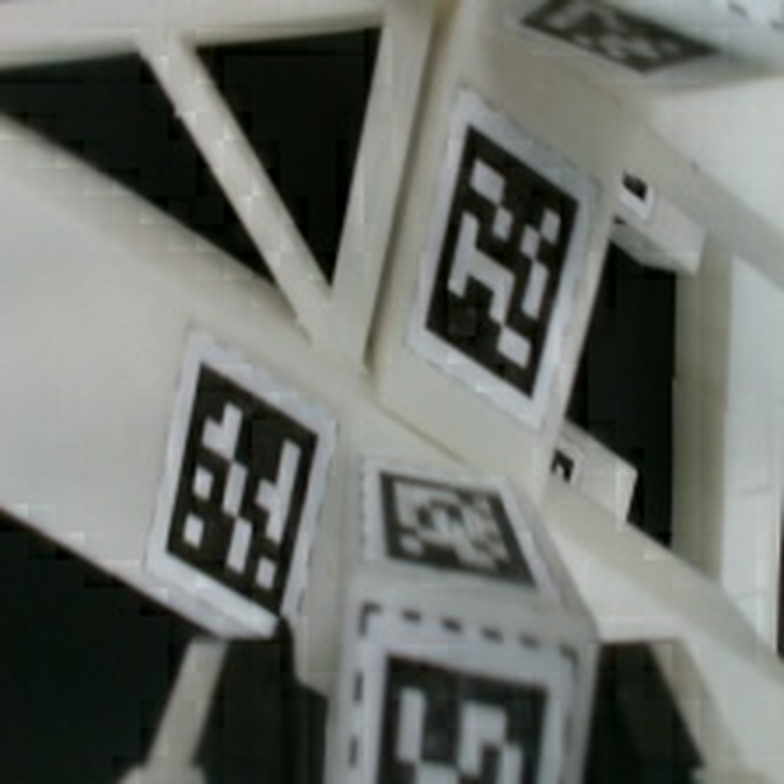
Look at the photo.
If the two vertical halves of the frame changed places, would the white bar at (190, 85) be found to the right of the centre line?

yes

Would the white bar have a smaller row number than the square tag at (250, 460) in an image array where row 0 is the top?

yes

